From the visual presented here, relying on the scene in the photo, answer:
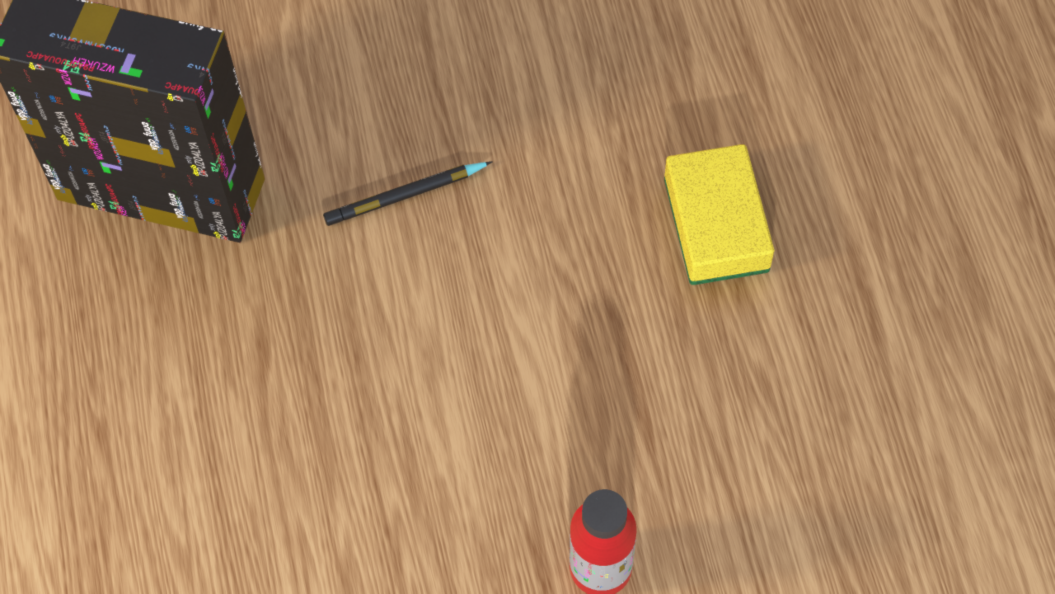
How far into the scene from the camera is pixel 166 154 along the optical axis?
1356 millimetres

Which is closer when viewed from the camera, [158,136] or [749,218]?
[158,136]

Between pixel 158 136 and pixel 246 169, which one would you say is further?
pixel 246 169

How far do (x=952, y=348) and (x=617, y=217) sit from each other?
27.5cm

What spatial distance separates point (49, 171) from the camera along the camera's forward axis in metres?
1.433

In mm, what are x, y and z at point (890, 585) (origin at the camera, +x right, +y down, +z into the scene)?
(258, 205, 1328)

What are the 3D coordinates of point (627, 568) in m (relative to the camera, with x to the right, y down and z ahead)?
(0.070, 0.189, 1.297)

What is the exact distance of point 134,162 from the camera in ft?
4.530

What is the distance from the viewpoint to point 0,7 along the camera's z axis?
1561mm

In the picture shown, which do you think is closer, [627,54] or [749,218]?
[749,218]

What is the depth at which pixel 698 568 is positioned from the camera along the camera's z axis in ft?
4.381

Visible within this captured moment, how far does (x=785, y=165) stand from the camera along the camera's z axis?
1.483 meters

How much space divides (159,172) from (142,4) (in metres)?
0.237

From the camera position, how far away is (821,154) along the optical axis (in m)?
1.487

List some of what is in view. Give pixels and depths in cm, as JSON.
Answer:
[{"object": "bottle", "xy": [602, 544], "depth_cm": 124.4}, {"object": "box", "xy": [133, 114], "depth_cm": 131.4}]

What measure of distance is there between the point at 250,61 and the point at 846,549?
621mm

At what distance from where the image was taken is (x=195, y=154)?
52.91 inches

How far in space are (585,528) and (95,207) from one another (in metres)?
0.497
